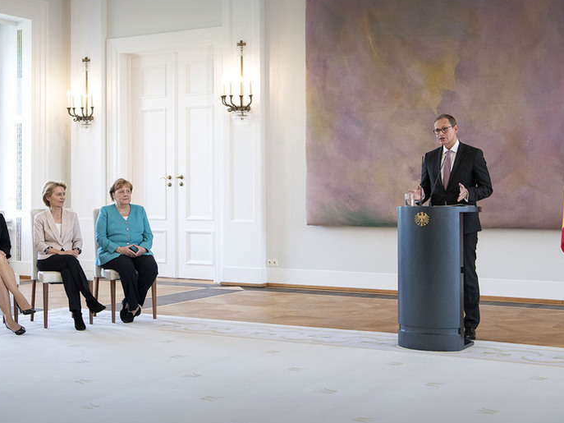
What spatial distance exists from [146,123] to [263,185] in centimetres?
183

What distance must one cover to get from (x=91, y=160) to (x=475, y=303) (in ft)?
18.4

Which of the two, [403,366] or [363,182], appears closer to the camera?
[403,366]

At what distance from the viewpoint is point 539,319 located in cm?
605

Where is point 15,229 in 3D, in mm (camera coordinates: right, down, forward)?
(-3162, 214, 9249)

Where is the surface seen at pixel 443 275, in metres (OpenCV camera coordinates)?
(0.94, 0.37, 4.61)

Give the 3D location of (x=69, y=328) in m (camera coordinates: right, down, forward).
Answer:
(-1.50, 0.83, 5.54)

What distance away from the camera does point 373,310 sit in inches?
259

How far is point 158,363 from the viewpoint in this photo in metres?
4.33

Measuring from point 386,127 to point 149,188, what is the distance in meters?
3.05

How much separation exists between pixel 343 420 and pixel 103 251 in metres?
3.15

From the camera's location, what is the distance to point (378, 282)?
25.5 ft

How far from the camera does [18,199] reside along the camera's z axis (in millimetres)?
9223

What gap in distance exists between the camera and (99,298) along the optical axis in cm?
731

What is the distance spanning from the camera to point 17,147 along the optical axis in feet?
30.2

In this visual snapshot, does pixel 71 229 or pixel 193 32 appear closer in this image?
pixel 71 229

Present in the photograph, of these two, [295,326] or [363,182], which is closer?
[295,326]

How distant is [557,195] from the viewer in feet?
22.7

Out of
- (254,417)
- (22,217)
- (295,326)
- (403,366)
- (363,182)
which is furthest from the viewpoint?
(22,217)

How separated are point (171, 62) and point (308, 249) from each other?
2753 millimetres

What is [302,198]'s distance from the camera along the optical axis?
8.22 m

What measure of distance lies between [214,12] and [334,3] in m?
1.44

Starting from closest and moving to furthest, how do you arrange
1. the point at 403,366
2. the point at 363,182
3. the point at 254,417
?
the point at 254,417, the point at 403,366, the point at 363,182
